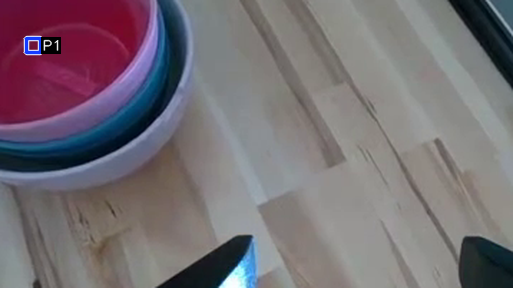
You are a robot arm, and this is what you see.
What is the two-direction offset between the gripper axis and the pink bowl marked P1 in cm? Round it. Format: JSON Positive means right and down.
{"right_cm": -23, "down_cm": -3}
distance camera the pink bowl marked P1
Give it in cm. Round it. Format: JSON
{"result_cm": 35}
